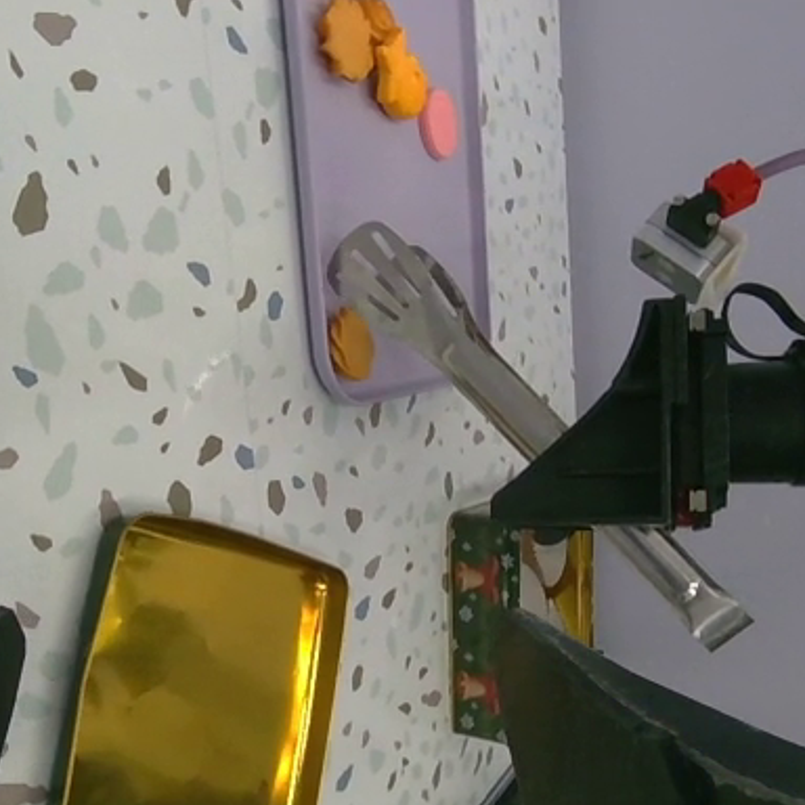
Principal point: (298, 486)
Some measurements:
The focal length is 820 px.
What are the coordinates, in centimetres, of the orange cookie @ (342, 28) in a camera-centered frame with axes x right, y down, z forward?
(2.4, -24.7, 43.6)
